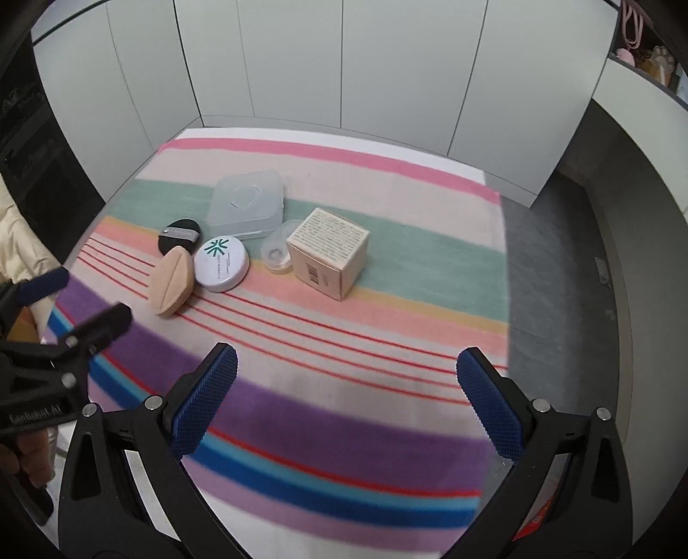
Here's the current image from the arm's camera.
I want to know how far pixel (416, 346) is from the camera. Give it in mm.
about 208 millimetres
In this picture, how far from the camera is pixel (453, 101)? Give it in mm.
about 748 millimetres
Which is at less depth: pixel (384, 266) or pixel (374, 360)?
pixel (374, 360)
I'm checking: pixel (363, 343) further than 100 millimetres from the camera? True or false?
true
please estimate depth for pixel (473, 301)
Give it in mm.
about 229 millimetres
Pixel (553, 262) — depth? Give it in mm.
about 811 millimetres
